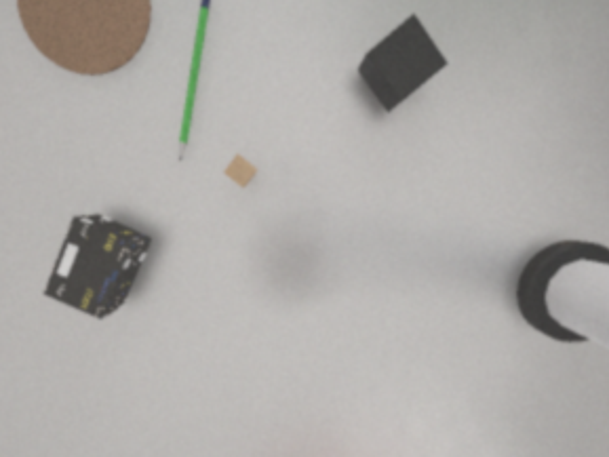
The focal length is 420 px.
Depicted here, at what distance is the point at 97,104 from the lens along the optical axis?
359 mm

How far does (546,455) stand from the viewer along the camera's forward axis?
1.304 ft

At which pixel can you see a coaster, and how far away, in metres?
(83, 1), 0.350 metres

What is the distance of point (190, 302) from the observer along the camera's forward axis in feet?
1.22

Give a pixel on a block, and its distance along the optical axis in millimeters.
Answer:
(401, 64), 325 millimeters

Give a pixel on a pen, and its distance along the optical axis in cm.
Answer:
(194, 70), 35.4 cm

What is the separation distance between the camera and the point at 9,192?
361 mm

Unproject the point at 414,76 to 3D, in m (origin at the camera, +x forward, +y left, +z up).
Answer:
(0.326, -0.079, 0.107)

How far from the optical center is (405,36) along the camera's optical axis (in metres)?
0.32

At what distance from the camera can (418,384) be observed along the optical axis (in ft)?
1.27

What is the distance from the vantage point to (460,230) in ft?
1.24

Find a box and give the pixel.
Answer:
[97, 264]

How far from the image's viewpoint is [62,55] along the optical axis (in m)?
0.35

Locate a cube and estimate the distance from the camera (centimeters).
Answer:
(241, 171), 34.8 centimeters
